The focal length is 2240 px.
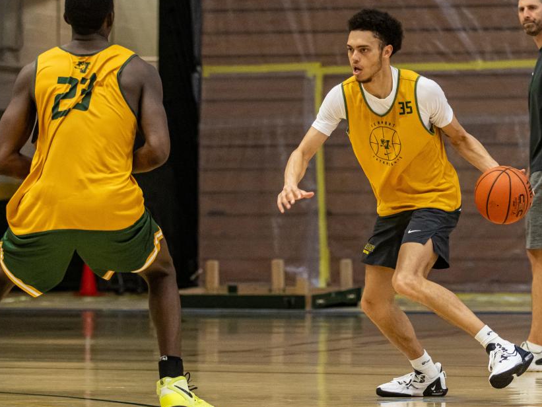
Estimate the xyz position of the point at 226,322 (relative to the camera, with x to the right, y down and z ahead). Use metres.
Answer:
(-0.37, 0.99, 18.72)

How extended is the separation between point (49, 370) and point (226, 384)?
170 centimetres

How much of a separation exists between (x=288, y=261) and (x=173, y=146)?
2.45 metres

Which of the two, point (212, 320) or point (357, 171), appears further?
point (357, 171)

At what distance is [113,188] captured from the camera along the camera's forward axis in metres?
8.16

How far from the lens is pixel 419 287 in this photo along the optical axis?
31.4ft

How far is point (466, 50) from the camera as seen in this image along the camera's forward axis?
78.4 ft

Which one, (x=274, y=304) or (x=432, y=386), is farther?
(x=274, y=304)

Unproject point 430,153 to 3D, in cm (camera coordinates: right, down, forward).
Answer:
(72, -22, 1011)

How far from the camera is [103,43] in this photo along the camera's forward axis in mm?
8442

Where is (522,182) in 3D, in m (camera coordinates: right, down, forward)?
(1.14, -0.09, 10.18)

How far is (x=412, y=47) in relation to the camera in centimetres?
2401

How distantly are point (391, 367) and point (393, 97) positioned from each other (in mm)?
2787

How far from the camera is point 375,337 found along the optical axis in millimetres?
15887

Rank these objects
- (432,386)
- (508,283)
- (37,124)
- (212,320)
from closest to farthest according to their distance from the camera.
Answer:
(37,124), (432,386), (212,320), (508,283)

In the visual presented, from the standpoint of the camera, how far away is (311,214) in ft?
79.7

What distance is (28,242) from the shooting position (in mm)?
8276

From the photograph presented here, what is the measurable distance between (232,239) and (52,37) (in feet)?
15.7

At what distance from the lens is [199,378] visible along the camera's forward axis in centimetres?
1145

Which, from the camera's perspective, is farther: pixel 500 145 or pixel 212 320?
pixel 500 145

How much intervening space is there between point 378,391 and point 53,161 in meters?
2.51

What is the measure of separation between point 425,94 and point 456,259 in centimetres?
1403

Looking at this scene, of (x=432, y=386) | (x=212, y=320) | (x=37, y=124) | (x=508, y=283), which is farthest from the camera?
(x=508, y=283)
